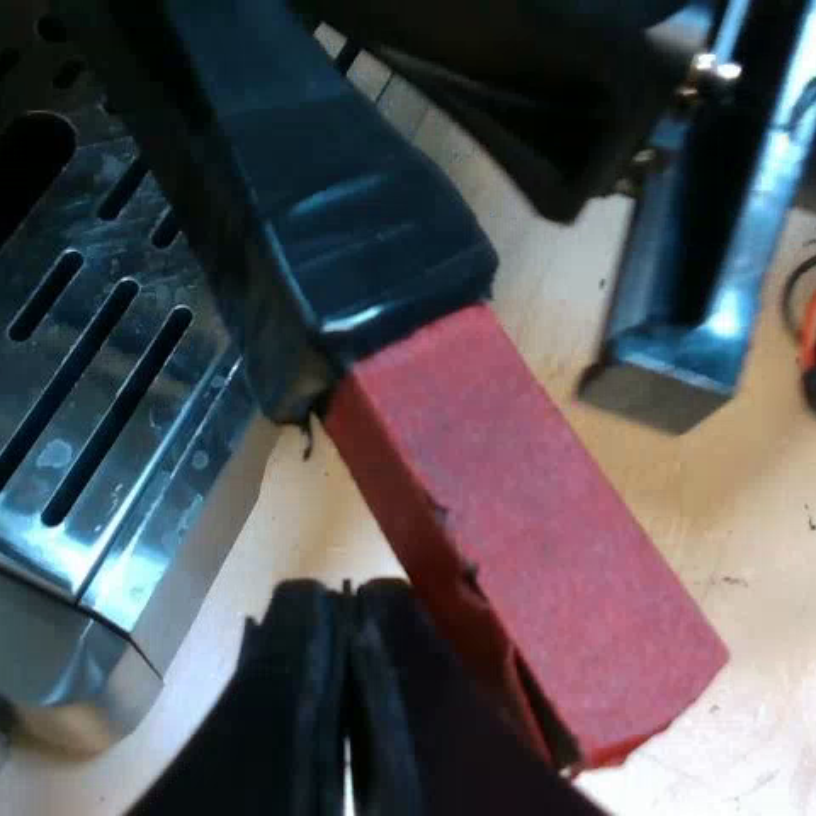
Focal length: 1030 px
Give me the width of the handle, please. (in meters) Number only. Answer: 0.022
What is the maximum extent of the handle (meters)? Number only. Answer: 0.045
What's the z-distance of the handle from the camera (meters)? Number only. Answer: 0.108
